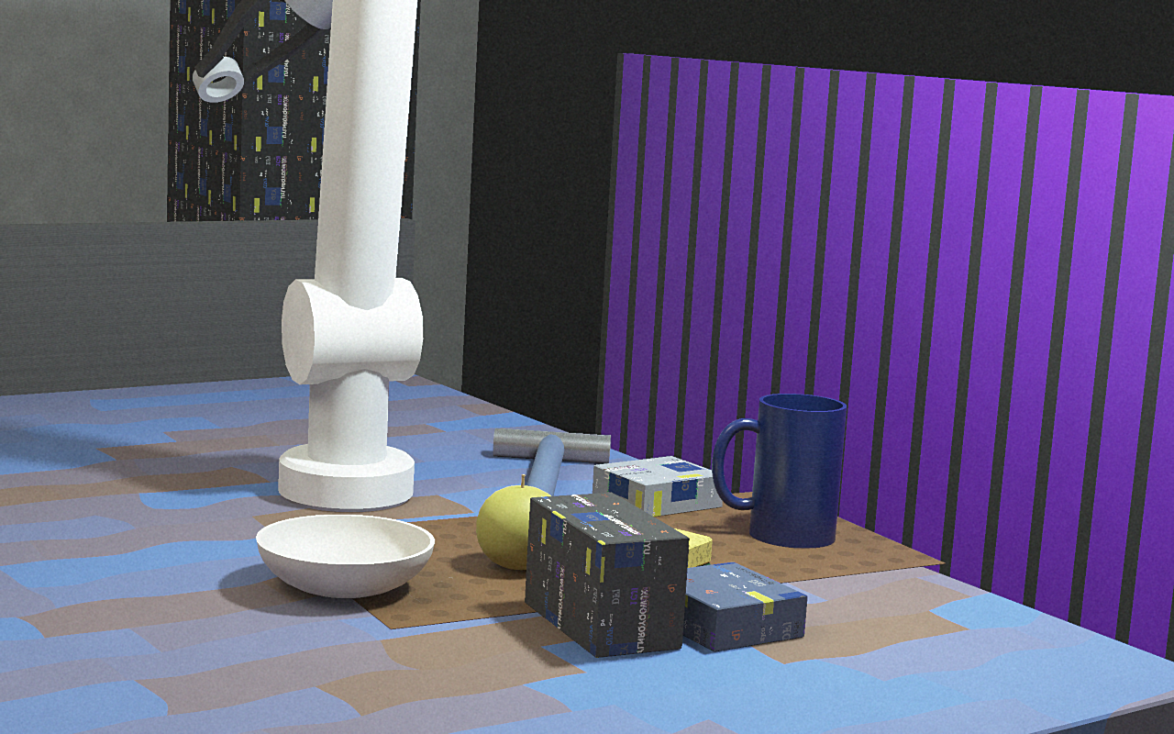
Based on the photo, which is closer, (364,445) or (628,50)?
(364,445)

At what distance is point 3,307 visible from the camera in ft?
6.11

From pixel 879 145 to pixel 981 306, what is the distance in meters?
0.22

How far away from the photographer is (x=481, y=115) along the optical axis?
582.1cm

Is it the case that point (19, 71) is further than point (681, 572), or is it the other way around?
point (19, 71)

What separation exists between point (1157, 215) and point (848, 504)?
0.50m

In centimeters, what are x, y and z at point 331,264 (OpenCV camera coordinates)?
(-20.9, -8.4, 149.9)

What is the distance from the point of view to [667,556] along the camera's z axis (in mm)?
1209

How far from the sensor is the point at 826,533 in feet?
4.90

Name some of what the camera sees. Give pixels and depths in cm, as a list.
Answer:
- hammer (550, 451): 166.0 cm
- box (606, 573): 119.2 cm

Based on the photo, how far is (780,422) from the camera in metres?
1.47

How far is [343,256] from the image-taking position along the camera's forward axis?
149.3 centimetres

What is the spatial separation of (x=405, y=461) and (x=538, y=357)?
4222 mm

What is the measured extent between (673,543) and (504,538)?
0.19m

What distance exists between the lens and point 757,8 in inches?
201.35

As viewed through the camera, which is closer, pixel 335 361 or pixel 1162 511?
pixel 335 361

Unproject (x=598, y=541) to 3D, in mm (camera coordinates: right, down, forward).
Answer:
(7, 114, 1192)

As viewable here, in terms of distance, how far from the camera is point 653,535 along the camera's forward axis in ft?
3.98
